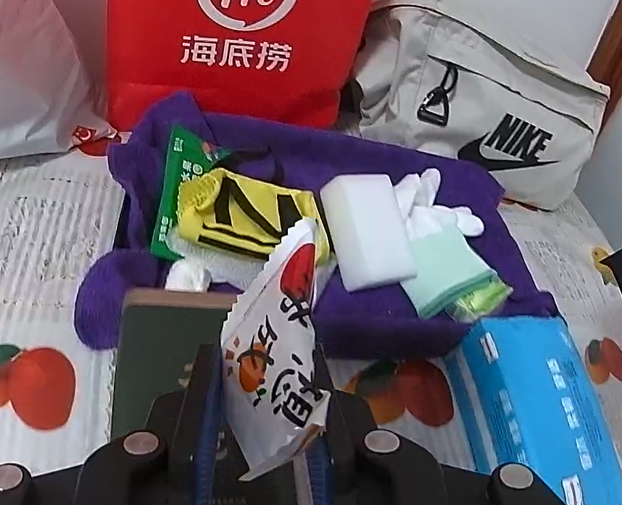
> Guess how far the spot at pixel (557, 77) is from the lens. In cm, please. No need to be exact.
The spot at pixel (557, 77) sits about 44 cm away.
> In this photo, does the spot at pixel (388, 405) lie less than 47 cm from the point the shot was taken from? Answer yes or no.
Yes.
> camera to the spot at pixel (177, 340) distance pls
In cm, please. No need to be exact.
The spot at pixel (177, 340) sits about 20 cm away.
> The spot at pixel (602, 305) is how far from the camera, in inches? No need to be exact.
The spot at pixel (602, 305) sits about 17 in away.
